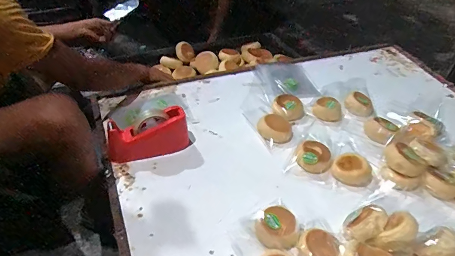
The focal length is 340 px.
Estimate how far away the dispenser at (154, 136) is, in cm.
87.5
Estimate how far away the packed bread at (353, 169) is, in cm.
86.3
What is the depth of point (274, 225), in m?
0.695
